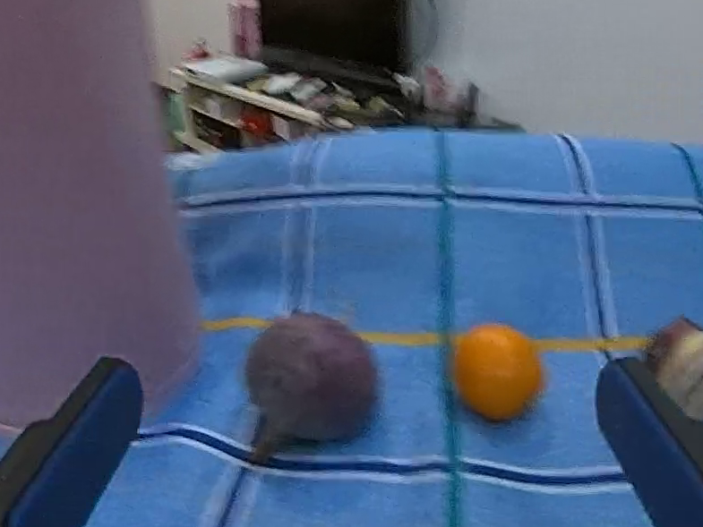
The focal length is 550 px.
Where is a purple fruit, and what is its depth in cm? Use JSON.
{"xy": [312, 378], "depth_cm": 17.9}
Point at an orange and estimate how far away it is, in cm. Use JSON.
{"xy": [498, 369], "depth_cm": 20.1}
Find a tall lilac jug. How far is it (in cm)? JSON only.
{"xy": [17, 150], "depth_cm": 14.8}
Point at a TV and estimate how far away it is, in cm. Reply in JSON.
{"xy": [335, 3], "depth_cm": 178.8}
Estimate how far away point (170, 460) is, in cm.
18.0
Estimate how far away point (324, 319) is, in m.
0.201
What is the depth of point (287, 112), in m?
1.758
